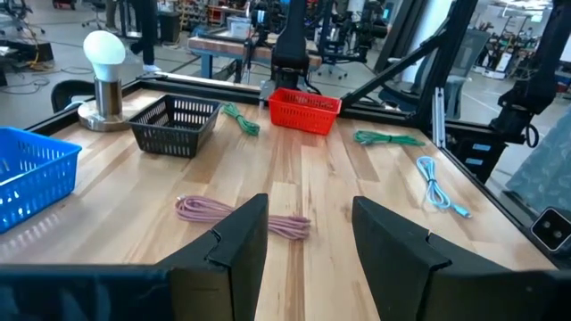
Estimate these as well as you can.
Q: How far ahead of the fingertips is the blue basket at column 37, row 181, measured along the gripper's pointing direction? Give it in centimeters. Number only.
A: 17.4
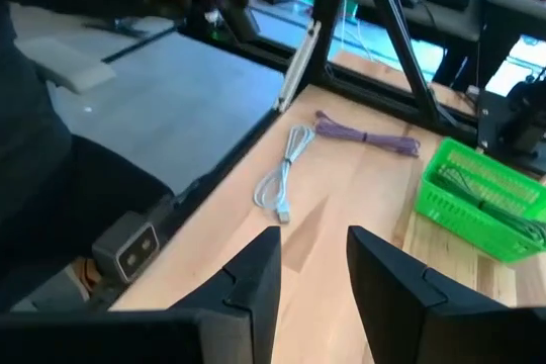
Q: How far ahead of the fingertips is the green basket at column 507, row 188, measured along the gripper's pointing direction? Give it in centimeters. Number only.
A: 30.7
